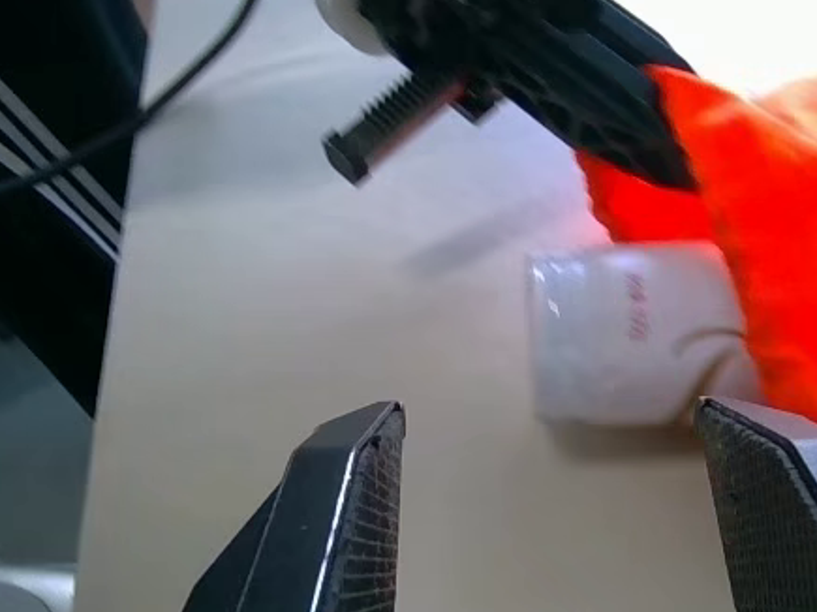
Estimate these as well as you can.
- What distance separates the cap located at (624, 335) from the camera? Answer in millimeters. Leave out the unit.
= 173
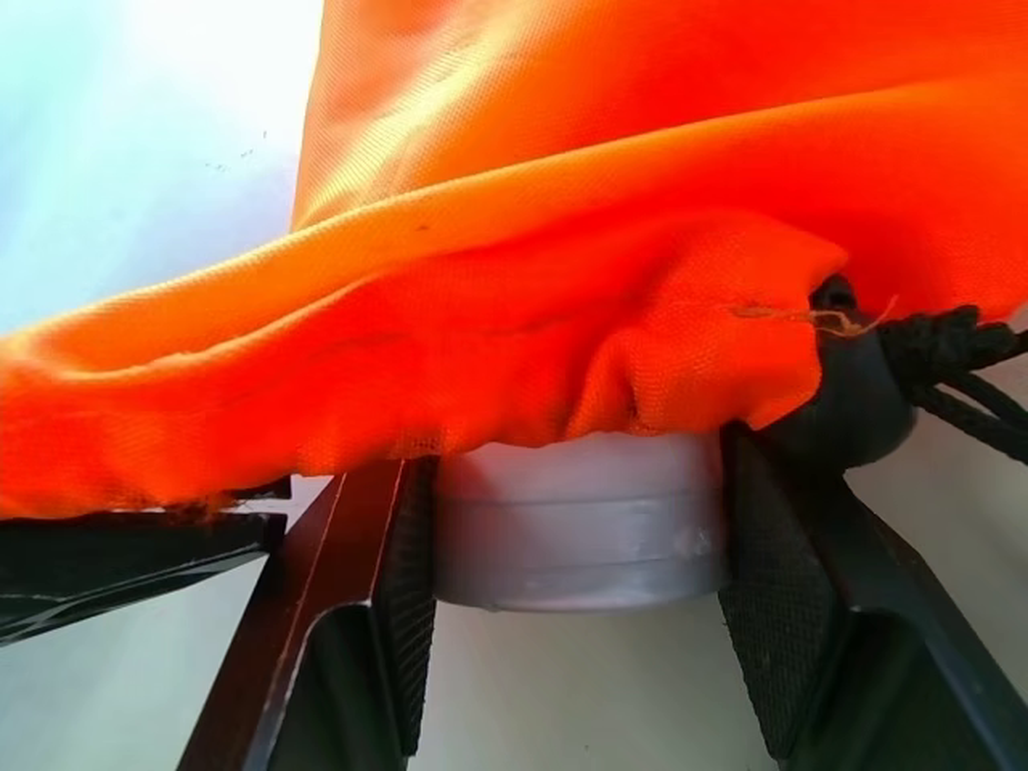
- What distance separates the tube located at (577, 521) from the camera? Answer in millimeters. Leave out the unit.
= 71
